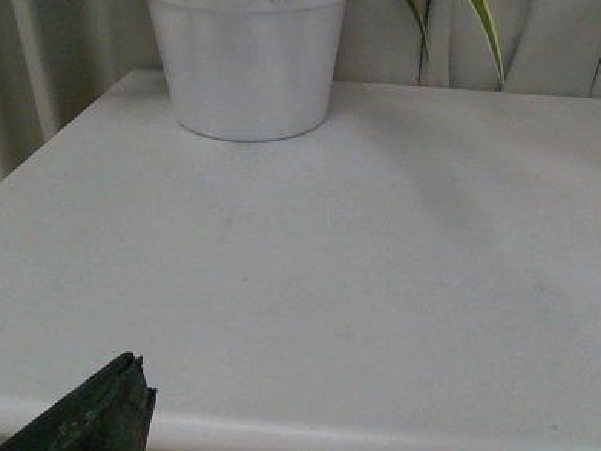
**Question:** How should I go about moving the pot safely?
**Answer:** Hold it by its sides with a steady grip and keep it upright so nothing spills out.

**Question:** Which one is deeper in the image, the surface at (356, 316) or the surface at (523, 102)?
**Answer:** the surface at (523, 102)

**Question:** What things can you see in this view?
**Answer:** White pot, leaf tips, white tabletop, curtains, dark gripper tip

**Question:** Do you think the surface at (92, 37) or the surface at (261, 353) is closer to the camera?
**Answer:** the surface at (261, 353)

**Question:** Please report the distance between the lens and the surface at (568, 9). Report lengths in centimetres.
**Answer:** roughly 59.9 centimetres

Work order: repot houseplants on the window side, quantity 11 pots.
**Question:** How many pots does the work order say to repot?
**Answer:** The work order says to repot 11 pots.

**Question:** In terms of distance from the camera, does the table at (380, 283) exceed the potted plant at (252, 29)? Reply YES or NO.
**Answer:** NO

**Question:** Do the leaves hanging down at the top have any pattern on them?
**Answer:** Yes, the clearer leaf is green with a pale stripe along its edge.

